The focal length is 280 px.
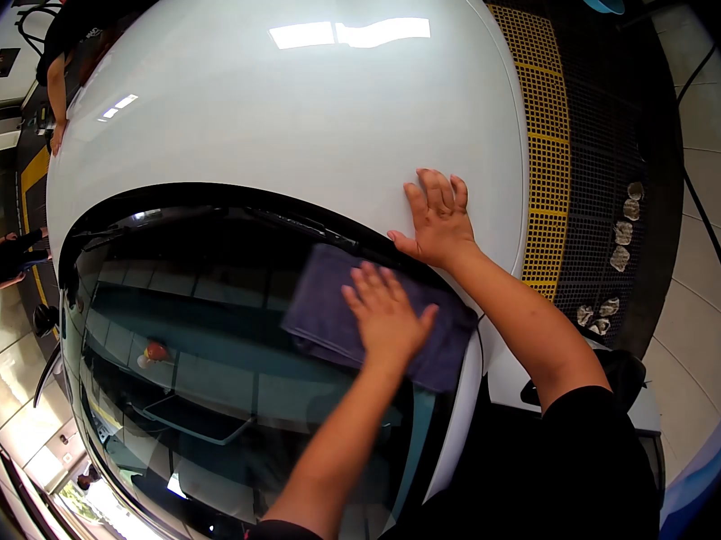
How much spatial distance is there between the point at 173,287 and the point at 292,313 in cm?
96.3

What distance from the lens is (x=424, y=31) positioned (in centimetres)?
52.7

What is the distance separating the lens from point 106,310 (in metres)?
0.824

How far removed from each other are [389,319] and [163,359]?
0.608m

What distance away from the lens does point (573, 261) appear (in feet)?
4.090

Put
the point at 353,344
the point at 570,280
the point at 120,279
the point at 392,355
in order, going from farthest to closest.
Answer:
the point at 570,280 > the point at 120,279 > the point at 353,344 > the point at 392,355

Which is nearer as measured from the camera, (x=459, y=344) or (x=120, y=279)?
(x=459, y=344)

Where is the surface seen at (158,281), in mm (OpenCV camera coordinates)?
(-917, 58, 1025)

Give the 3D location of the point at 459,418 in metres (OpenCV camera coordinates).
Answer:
(0.188, 0.278, 0.447)

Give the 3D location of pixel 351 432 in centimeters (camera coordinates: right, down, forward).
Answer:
(-1.0, 21.5, 32.4)

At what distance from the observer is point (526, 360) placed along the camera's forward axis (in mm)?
278

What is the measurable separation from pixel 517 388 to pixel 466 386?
141 millimetres

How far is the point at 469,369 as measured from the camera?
46.2 cm

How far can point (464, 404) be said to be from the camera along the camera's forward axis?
454 millimetres

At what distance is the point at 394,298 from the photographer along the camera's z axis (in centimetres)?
44.4

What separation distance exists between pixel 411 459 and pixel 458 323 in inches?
11.23

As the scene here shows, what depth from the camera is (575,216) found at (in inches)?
45.82

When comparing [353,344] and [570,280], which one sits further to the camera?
[570,280]

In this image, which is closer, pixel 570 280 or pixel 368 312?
pixel 368 312

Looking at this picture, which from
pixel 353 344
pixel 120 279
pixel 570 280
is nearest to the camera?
pixel 353 344

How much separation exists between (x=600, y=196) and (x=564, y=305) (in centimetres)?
67.9

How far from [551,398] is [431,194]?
30.3cm

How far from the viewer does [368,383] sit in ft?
1.224
